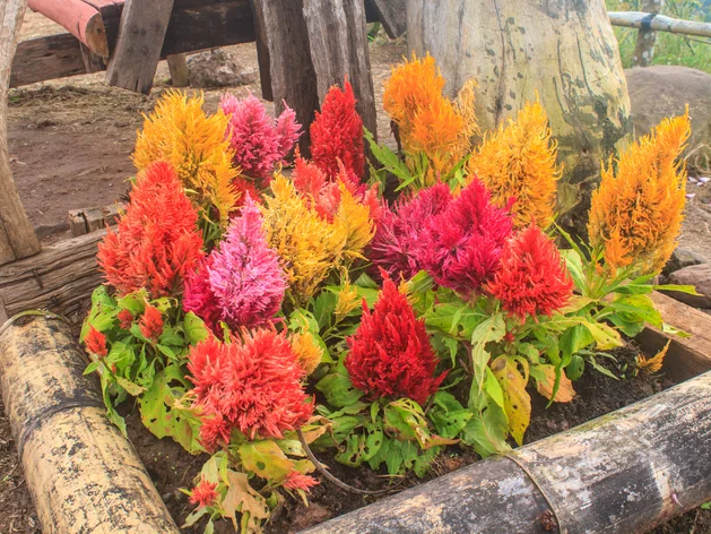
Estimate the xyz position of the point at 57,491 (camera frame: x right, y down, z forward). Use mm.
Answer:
(-806, 606, 1744)

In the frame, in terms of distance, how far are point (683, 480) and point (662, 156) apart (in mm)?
907

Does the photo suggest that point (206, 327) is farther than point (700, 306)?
No

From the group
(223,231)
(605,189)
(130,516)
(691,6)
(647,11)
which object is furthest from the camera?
(691,6)

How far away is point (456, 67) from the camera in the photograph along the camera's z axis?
302 centimetres

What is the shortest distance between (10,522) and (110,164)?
11.2 ft

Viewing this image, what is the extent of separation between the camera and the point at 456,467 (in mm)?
1979

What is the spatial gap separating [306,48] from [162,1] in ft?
3.97

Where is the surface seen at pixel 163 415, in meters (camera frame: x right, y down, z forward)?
(-0.59, 0.46, 2.00)

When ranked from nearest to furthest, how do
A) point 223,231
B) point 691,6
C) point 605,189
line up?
point 605,189, point 223,231, point 691,6

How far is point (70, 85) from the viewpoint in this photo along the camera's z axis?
273 inches

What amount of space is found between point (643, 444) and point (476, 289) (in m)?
0.62

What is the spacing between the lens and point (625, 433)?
1818 millimetres

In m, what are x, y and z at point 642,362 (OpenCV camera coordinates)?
(1.03, 0.34, 2.37)

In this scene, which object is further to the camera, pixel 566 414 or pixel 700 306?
pixel 700 306

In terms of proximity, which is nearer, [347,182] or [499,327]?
[499,327]

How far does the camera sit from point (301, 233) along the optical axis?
1.89 meters

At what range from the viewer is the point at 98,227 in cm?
277

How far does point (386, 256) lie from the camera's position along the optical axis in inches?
90.2

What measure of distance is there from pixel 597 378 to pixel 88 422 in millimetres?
1730

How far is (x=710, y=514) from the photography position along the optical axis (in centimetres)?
207

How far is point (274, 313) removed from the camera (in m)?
1.84

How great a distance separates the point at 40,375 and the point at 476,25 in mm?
2284
